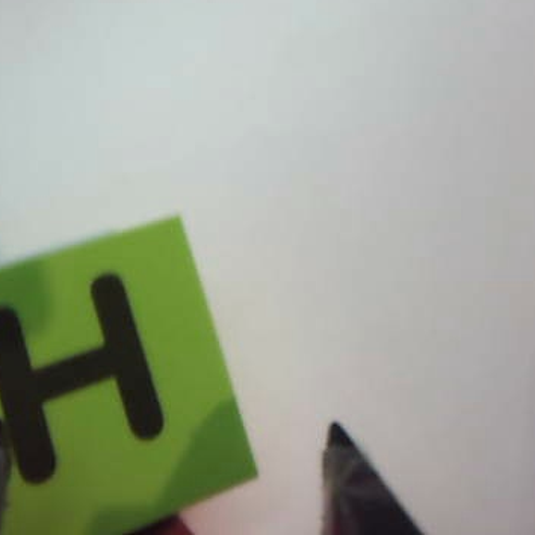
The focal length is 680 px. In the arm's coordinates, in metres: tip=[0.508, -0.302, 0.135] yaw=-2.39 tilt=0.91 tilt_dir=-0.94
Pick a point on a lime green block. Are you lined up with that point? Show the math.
Lime green block: pixel (85, 361)
Going straight down, the gripper lands at: (151, 450)
Error right in the picture ≈ -0.013 m
Error up in the picture ≈ 0.014 m
Picture right, in the arm's axes = (cos(yaw), sin(yaw)) = (cos(-2.39), sin(-2.39)) = (-0.731, -0.683)
Picture up, in the arm's axes = (-sin(yaw), cos(yaw)) = (0.683, -0.731)
Move = error right × picture right + error up × picture up = -0.013 × (-0.731, -0.683) + 0.014 × (0.683, -0.731) = (0.019, -0.001) m
New position = tip + move = (0.508, -0.302) + (0.019, -0.001) = (0.527, -0.303) m
Length of the move = √(0.019² + (-0.001)²) = 0.019 m
Lined up (within 0.02 m)? 0.019 < 0.02, so yes
